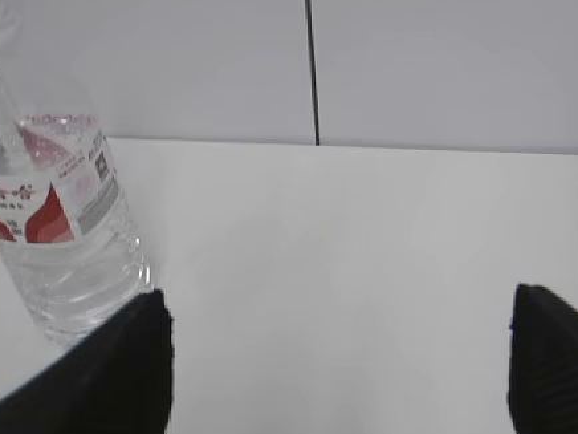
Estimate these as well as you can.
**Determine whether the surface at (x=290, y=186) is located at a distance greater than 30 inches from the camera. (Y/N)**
N.

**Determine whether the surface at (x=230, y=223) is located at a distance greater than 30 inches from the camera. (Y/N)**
N.

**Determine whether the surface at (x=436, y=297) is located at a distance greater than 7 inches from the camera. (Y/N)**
Y.

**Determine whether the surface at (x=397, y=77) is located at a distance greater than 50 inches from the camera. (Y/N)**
N.

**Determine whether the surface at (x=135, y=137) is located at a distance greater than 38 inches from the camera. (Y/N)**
N.

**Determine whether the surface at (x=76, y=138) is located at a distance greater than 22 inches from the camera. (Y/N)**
N.

